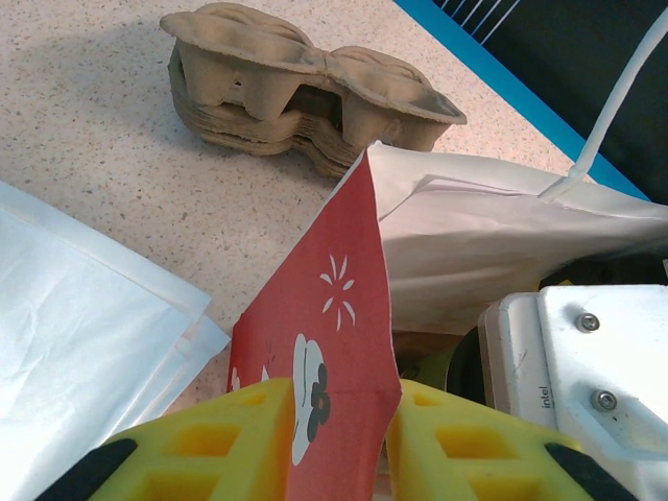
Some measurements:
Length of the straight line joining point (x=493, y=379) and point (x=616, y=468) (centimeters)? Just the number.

4

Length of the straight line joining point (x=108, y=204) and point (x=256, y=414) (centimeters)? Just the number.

31

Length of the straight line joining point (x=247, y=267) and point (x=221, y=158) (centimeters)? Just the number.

11

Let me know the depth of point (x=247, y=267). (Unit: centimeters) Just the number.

34

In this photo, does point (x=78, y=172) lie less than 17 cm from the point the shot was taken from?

no

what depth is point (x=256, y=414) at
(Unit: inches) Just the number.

3

